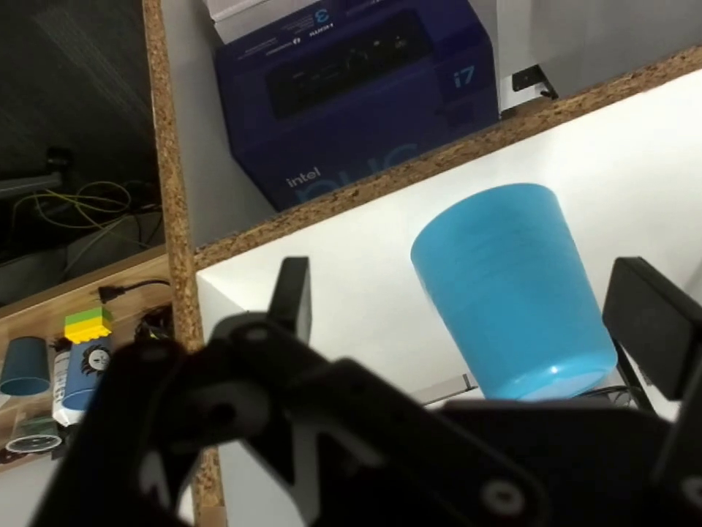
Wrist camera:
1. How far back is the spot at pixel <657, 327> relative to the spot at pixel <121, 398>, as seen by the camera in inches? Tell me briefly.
Close to 1.4 inches.
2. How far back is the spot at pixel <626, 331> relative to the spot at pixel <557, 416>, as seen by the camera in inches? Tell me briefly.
Close to 2.2 inches.
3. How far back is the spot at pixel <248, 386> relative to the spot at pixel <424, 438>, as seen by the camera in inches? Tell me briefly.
Close to 1.0 inches.
